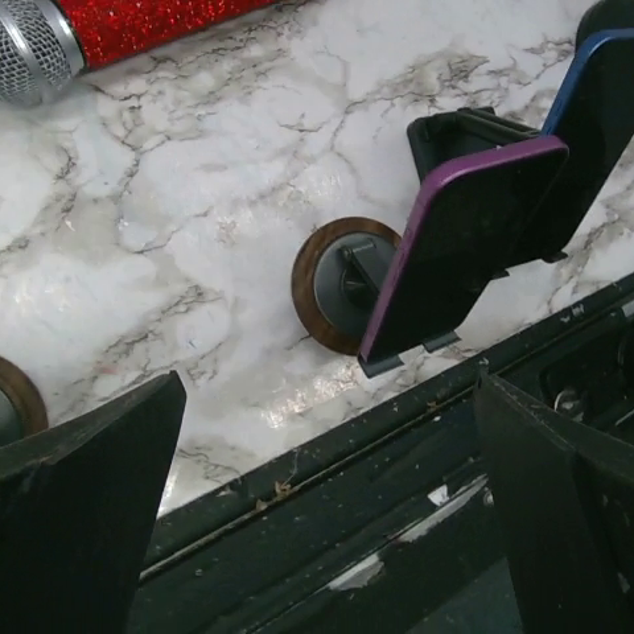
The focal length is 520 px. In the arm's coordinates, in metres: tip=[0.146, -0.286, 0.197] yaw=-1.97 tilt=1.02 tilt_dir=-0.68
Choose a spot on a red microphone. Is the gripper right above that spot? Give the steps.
Red microphone: pixel (21, 49)
Where the gripper would land: (217, 377)
Gap right in the picture ≈ -0.102 m
Gap up in the picture ≈ 0.156 m
Picture right, in the arm's axes = (cos(yaw), sin(yaw)) = (cos(-1.97), sin(-1.97)) = (-0.389, -0.921)
Picture up, in the arm's axes = (-sin(yaw), cos(yaw)) = (0.921, -0.389)
Move = gap right · picture right + gap up · picture up = -0.102 · (-0.389, -0.921) + 0.156 · (0.921, -0.389) = (0.183, 0.033) m
New position = tip + move = (0.146, -0.286) + (0.183, 0.033) = (0.329, -0.253) m
Length of the move = √(0.183² + 0.033²) = 0.186 m
Lined up (within 0.02 m)? 0.186 ≥ 0.02, so no
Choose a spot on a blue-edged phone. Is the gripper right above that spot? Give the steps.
Blue-edged phone: pixel (620, 69)
Where the gripper would land: (217, 377)
Gap right in the picture ≈ 0.160 m
Gap up in the picture ≈ 0.148 m
Picture right, in the arm's axes = (cos(yaw), sin(yaw)) = (cos(-1.97), sin(-1.97)) = (-0.389, -0.921)
Picture up, in the arm's axes = (-sin(yaw), cos(yaw)) = (0.921, -0.389)
Move = gap right · picture right + gap up · picture up = 0.160 · (-0.389, -0.921) + 0.148 · (0.921, -0.389) = (0.074, -0.205) m
New position = tip + move = (0.146, -0.286) + (0.074, -0.205) = (0.220, -0.491) m
Length of the move = √(0.074² + (-0.205)²) = 0.218 m
Lined up (within 0.02 m)? 0.218 ≥ 0.02, so no
